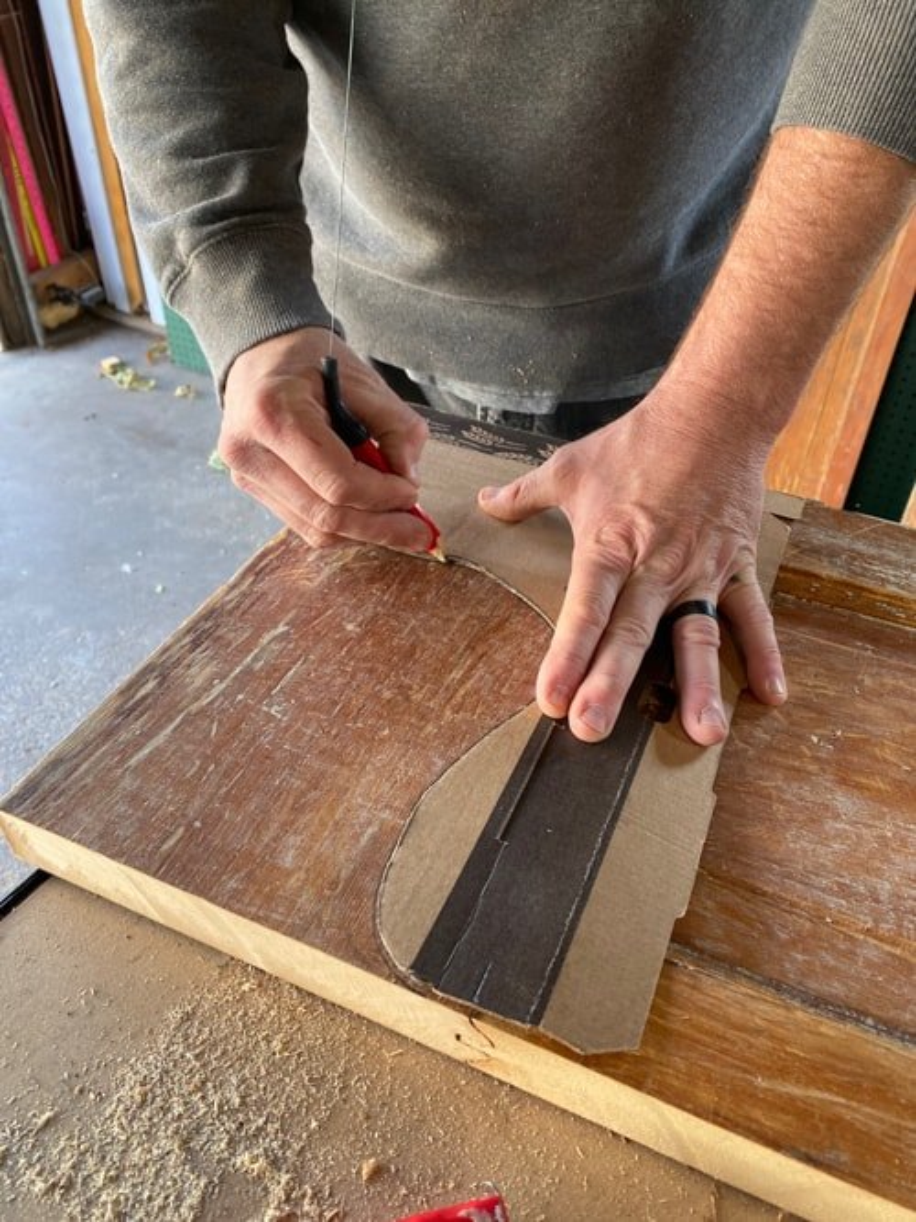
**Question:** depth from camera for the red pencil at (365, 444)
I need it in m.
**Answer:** 0.71 m

